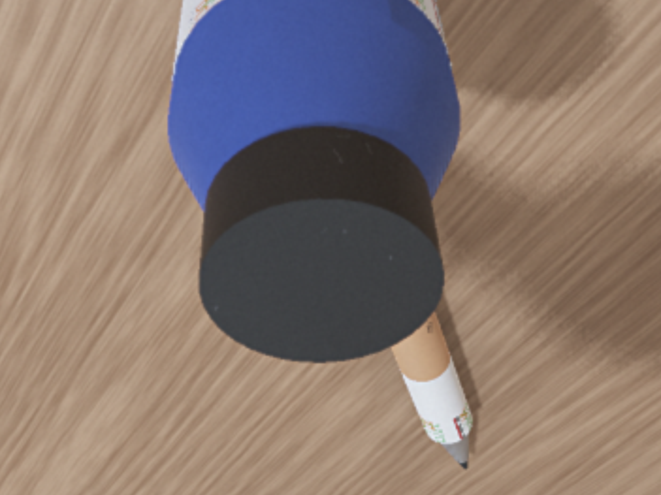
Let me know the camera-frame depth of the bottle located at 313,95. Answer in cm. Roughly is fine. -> That's 11 cm.
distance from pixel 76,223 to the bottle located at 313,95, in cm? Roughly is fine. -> Looks like 14 cm.
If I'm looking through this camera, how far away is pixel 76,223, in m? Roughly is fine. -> 0.24 m from the camera.
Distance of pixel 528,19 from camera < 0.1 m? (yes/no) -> no
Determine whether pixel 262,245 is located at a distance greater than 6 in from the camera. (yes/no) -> no
